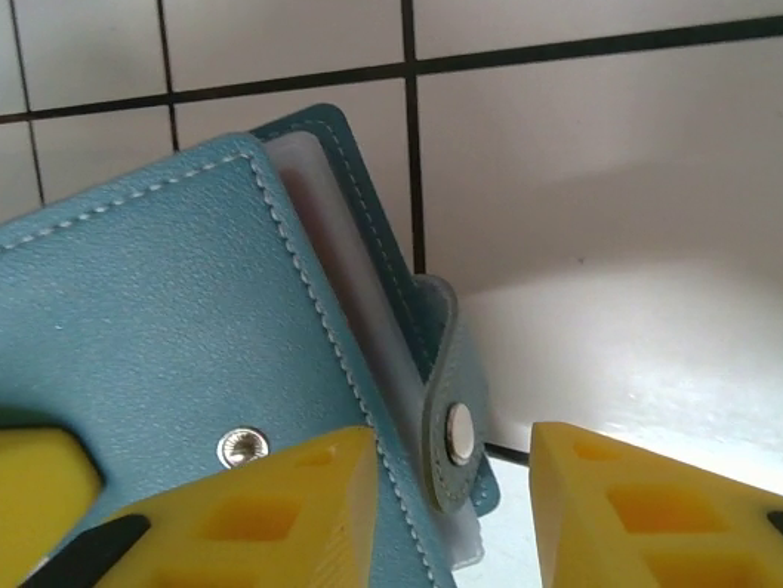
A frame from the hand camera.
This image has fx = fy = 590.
Q1. How far apart sideways are the gripper tips and the card holder at (160, 313), and in what direction? Measure in centimetres. Answer in a sentence.
A1. To be in line with the card holder at (160, 313), the fingertips should slide 5.0 centimetres to the left.

Q2. In the image, to point at the card holder at (160, 313), up or down for the end effector? Answer in a sentence.
A2. To point straight at the card holder at (160, 313), the robot's hand shifts in its camera picture up.

Q3. How far in the gripper's pointing direction does the card holder at (160, 313) lie beyond the fingertips? Measure in centimetres. Answer in a sentence.
A3. The approach-axis offset between the TCP and the card holder at (160, 313) is 1.5 centimetres.

